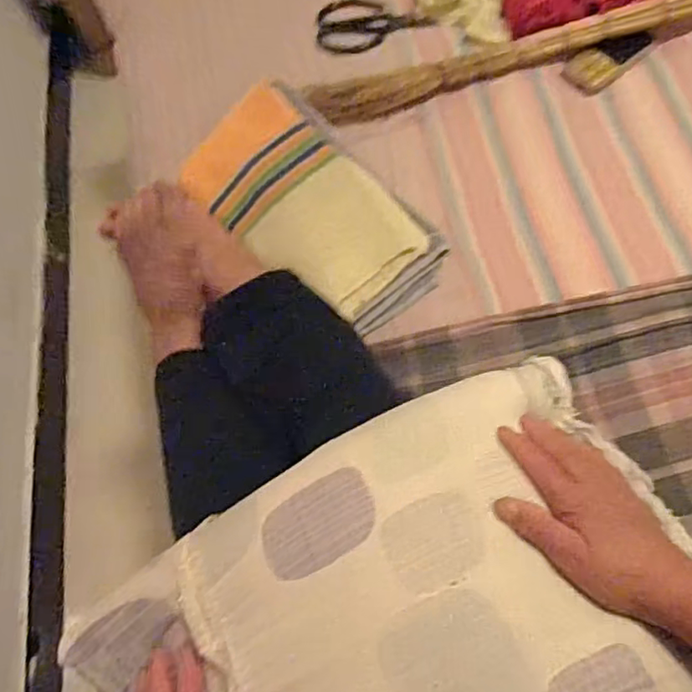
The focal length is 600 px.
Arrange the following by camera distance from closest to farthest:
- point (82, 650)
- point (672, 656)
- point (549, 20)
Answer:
point (672, 656) → point (82, 650) → point (549, 20)

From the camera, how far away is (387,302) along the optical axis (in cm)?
67.0

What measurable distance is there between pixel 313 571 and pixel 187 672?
115mm

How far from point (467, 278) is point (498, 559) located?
37.6 centimetres

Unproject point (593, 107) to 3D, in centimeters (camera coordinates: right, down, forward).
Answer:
(31.4, -30.0, 74.8)

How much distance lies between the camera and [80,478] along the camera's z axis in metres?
1.186

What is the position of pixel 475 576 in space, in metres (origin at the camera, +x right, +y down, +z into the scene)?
(0.084, 0.148, 0.368)

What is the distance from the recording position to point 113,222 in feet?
2.100

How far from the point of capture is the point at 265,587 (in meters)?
0.395

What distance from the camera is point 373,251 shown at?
684 millimetres

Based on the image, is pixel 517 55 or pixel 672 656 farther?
pixel 517 55

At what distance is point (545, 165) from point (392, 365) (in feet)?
1.042

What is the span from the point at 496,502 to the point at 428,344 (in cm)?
27.1

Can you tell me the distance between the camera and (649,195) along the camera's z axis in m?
0.675

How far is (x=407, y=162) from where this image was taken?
2.469 ft

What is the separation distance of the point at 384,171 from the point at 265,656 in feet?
1.845

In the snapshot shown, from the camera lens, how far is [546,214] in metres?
0.689

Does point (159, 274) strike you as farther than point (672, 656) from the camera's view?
Yes

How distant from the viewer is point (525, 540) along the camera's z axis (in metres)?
0.382

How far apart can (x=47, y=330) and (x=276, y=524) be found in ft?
3.410

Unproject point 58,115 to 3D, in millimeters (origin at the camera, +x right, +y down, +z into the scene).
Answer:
(-692, -557, 1589)

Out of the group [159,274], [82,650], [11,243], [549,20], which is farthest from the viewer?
[11,243]

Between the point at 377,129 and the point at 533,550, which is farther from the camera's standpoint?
the point at 377,129
